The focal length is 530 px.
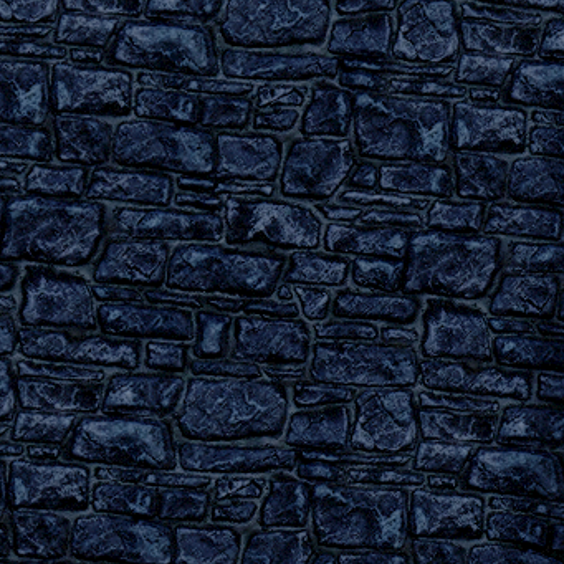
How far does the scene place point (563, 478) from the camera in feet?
16.1

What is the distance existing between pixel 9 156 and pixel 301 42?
2.71 m

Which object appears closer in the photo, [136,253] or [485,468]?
[136,253]

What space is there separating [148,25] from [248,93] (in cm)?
104

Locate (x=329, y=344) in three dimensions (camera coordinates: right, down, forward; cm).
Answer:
(43, 54, 477)

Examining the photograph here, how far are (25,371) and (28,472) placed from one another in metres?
0.87

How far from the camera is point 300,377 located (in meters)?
4.79

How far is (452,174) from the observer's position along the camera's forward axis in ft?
15.2

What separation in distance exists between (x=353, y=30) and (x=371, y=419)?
3458mm

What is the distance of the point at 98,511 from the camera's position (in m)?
4.86

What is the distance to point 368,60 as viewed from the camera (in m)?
4.50

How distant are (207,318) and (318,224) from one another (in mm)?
1277

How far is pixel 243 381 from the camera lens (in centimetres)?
478

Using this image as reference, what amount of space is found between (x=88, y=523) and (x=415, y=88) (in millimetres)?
4773

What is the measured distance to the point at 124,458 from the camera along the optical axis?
4.81m

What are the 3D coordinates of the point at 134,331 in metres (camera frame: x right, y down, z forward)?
(-1.28, 0.41, 4.70)

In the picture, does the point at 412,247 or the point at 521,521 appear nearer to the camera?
the point at 412,247

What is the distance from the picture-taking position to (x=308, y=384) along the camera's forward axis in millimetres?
4803

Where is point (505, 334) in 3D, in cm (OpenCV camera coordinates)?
(202, 46, 482)

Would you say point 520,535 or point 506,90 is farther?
point 520,535

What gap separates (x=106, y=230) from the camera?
4.59 metres
